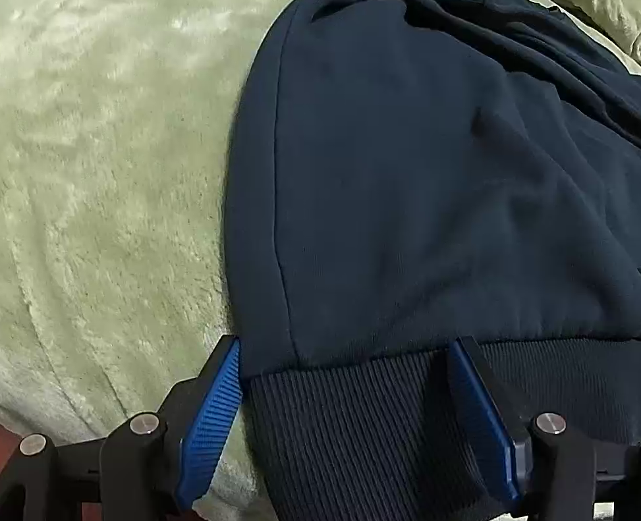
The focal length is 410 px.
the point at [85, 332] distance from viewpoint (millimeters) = 99
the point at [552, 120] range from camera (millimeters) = 212
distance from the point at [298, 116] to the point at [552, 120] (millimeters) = 172
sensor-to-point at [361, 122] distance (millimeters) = 150
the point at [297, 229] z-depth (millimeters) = 119
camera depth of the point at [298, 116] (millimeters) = 139
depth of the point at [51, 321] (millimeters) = 97
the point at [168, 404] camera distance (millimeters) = 83
